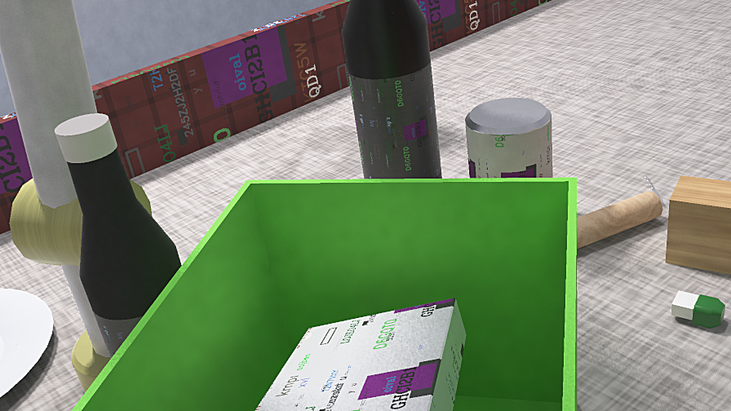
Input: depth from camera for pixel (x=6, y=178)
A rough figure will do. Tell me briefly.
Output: Pixel (x=6, y=178) is at a depth of 82 cm.
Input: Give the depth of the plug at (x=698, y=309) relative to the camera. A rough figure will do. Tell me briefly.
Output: The plug at (x=698, y=309) has a depth from the camera of 55 cm.
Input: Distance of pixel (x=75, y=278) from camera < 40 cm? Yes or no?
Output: No
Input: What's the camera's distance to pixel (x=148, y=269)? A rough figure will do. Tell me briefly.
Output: The camera sees pixel (x=148, y=269) at a depth of 46 cm.
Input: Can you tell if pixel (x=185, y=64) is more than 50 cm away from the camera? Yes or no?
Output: Yes
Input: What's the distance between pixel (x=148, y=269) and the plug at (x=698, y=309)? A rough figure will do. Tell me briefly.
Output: A string stretched from pixel (x=148, y=269) to the plug at (x=698, y=309) would measure 38 cm.
